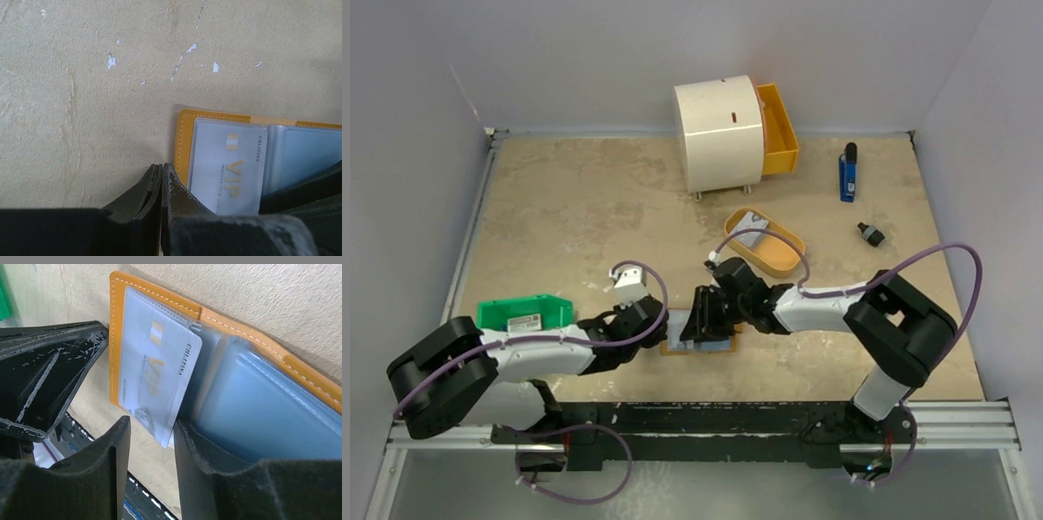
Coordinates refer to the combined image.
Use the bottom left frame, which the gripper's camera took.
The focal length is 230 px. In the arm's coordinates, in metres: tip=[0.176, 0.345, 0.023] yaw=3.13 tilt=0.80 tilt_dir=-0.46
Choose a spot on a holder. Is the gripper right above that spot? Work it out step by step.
Holder: pixel (243, 334)
Spot straight below the gripper: (151, 419)
Error right in the image ≈ 0.044 m
Error up in the image ≈ 0.065 m
Image right, in the arm's axes = (cos(yaw), sin(yaw)) = (cos(3.13), sin(3.13)) = (-1.000, 0.012)
Image up, in the arm's axes = (-sin(yaw), cos(yaw)) = (-0.012, -1.000)
Move = error right · image right + error up · image up = 0.044 · (-1.000, 0.012) + 0.065 · (-0.012, -1.000) = (-0.045, -0.064) m
Goal = tip + move = (0.176, 0.345) + (-0.045, -0.064) = (0.131, 0.281) m
Distance to move = √((-0.045)² + (-0.064)²) = 0.078 m
Lined up (within 0.02 m)? 0.078 ≥ 0.02, so no
